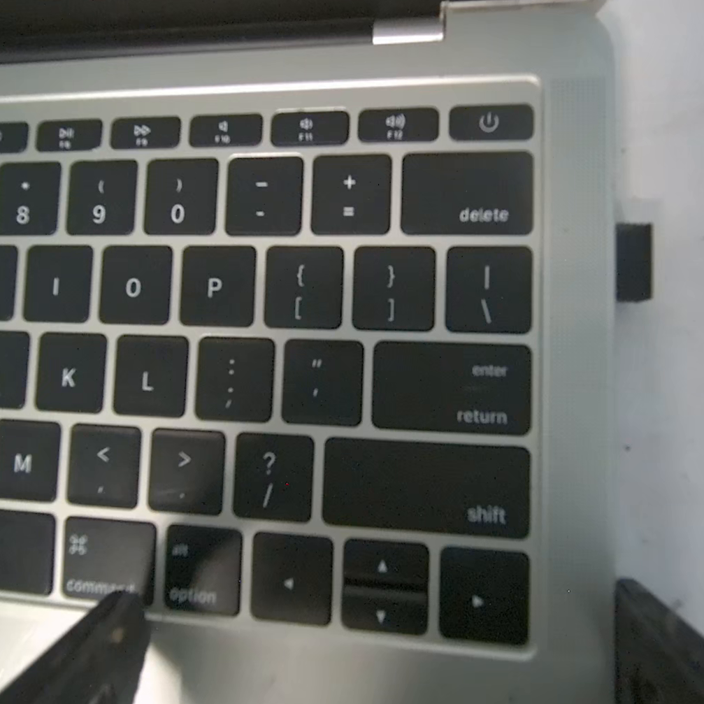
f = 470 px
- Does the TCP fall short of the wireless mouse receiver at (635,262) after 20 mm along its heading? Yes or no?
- Yes.
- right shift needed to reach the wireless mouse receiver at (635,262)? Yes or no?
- Yes.
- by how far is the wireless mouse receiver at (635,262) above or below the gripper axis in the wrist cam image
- It's 57 mm up.
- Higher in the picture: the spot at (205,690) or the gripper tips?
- In the picture, the gripper tips appear higher than the spot at (205,690).
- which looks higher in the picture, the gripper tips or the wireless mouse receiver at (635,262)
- The wireless mouse receiver at (635,262) is higher in the picture.
